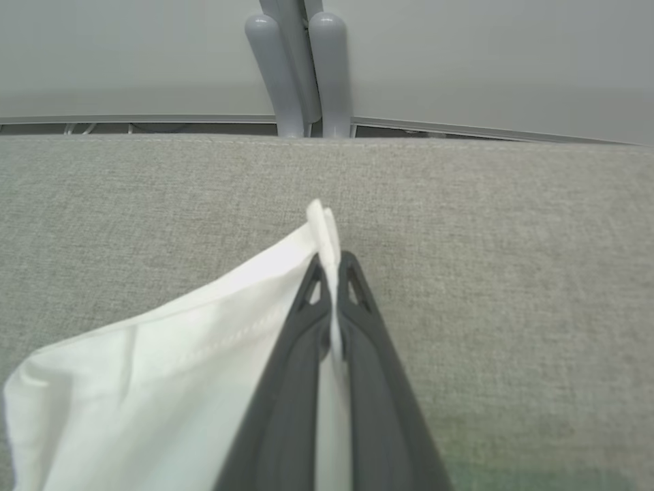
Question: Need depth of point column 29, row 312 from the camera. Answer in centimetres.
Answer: 13.4 cm.

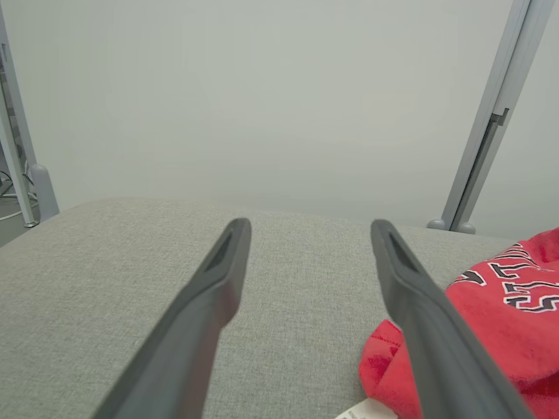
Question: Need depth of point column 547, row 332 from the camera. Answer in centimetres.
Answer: 17.1 cm.

